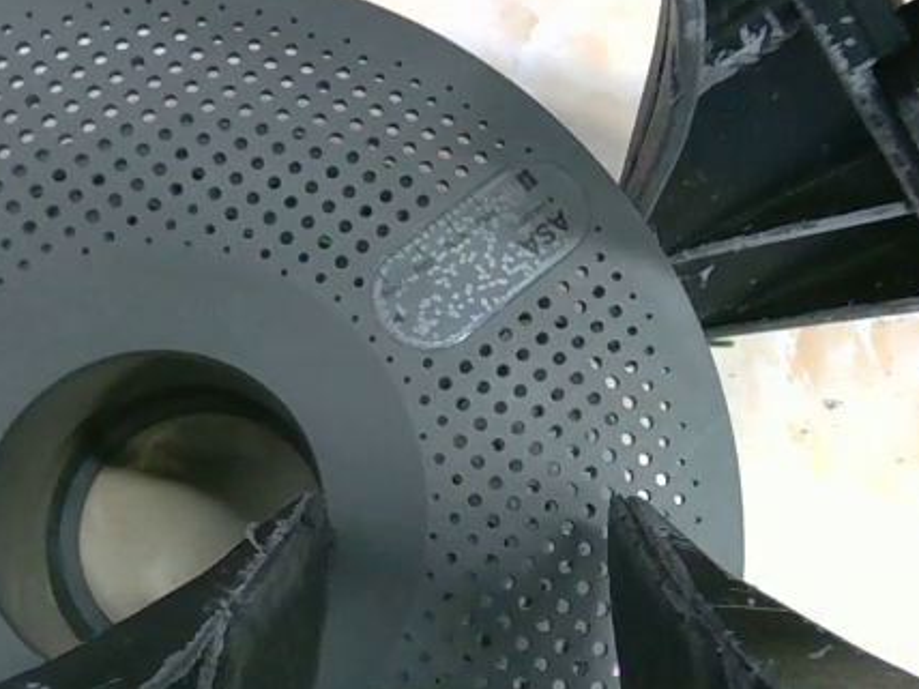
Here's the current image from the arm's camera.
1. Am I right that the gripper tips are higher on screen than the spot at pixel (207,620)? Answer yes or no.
yes
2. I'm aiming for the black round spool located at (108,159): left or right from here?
left
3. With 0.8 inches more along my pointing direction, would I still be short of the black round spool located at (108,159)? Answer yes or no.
yes
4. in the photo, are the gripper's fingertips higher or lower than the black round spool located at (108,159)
lower
